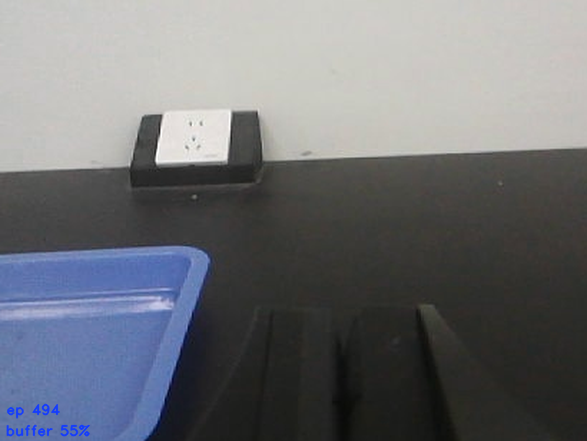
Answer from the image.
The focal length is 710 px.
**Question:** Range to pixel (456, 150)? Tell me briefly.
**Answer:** The camera is 0.895 m from pixel (456, 150).

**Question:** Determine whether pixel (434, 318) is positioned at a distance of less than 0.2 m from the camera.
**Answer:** yes

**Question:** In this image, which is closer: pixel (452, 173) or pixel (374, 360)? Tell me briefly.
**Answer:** Pixel (374, 360) is closer.

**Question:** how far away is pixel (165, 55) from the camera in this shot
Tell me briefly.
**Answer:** Its depth is about 0.880 m.

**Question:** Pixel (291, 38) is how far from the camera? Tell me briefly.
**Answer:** It's roughly 0.862 m from the lens.

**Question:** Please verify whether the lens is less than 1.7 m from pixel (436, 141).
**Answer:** yes

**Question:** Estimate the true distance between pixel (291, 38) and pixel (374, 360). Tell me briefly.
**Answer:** About 0.799 m apart.

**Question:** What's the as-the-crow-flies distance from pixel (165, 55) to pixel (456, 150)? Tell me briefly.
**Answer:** About 0.386 m.

